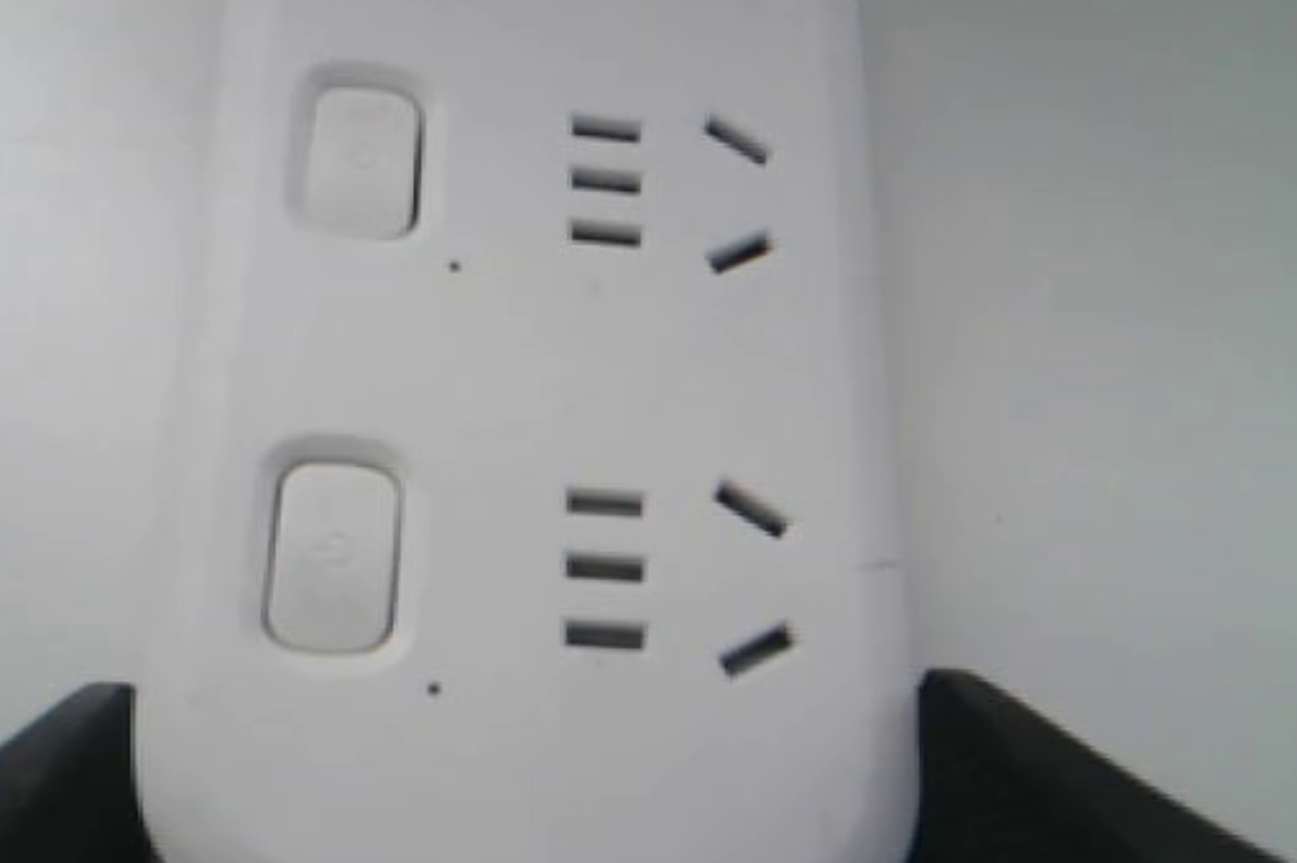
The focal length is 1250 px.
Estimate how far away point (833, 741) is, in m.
0.114
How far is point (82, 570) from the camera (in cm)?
13.8
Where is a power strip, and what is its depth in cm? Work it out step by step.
Location: (532, 657)
Opposite edges: (177, 439), (887, 439)
Apparent size = 887 - 177 = 710 px
Physical size ≈ 6.9 cm
Depth = focal length · physical size / apparent size = 1250 · 6.9 / 710 = 12.1 cm
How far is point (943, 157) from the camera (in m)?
0.173
